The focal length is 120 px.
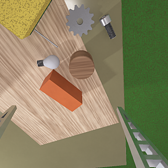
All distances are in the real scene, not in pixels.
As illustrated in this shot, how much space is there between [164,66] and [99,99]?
117.9cm

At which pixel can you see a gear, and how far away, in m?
[82, 15], 0.199 m

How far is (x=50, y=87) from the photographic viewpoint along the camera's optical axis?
0.755ft

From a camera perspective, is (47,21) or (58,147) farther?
(58,147)

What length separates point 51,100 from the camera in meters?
0.31

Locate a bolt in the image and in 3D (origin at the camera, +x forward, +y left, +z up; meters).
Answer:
[107, 25], at (0.205, -0.041, 0.101)

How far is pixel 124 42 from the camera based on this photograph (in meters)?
1.05

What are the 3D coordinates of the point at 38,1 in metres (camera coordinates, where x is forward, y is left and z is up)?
(0.159, 0.064, 0.115)

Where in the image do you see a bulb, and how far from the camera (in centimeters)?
[49, 62], 22.1 centimeters

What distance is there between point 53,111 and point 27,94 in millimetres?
86

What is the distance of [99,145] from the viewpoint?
0.43 meters

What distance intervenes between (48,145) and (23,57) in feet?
1.10

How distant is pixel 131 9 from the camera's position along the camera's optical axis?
36.25 inches

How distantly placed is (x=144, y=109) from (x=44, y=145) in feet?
4.67

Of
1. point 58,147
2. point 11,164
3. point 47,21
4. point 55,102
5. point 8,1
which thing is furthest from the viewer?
point 11,164

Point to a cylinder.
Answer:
[81, 65]

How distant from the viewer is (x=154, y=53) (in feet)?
3.67

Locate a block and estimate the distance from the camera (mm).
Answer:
(62, 91), 236 mm

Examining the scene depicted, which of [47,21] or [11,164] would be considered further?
[11,164]

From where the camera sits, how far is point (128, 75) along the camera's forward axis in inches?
48.76

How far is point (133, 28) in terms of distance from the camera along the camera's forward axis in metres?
0.99

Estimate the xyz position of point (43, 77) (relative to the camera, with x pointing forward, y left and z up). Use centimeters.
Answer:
(27.0, 9.8, 1.4)
